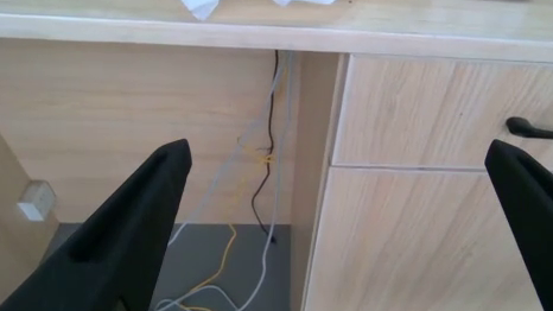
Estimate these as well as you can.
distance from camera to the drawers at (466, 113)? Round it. About 35 cm.
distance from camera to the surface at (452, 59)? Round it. About 30 cm.
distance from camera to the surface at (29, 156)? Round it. About 111 cm.
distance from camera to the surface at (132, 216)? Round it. About 10 cm.
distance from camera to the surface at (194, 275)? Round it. About 117 cm.
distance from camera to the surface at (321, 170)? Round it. About 43 cm.
